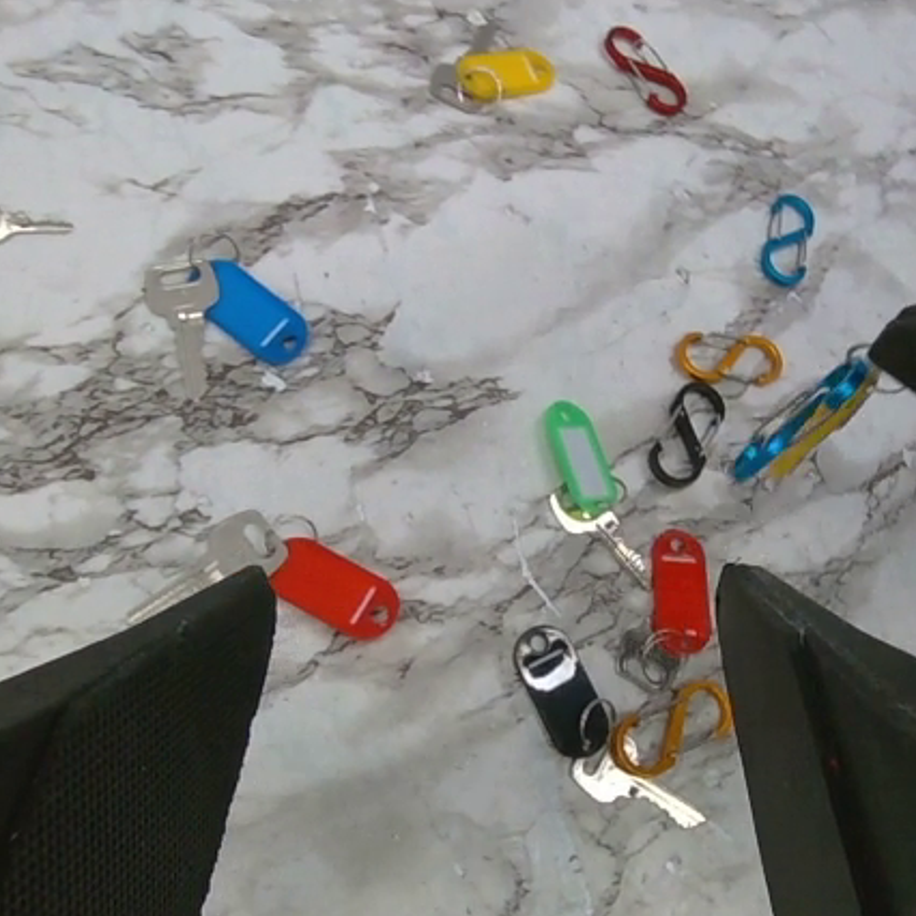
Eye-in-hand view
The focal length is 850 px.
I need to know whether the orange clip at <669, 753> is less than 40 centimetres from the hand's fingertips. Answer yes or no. yes
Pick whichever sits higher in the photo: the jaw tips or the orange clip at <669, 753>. the jaw tips
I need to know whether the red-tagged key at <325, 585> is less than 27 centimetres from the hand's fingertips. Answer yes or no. yes
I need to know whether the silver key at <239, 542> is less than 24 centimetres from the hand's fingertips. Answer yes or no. yes
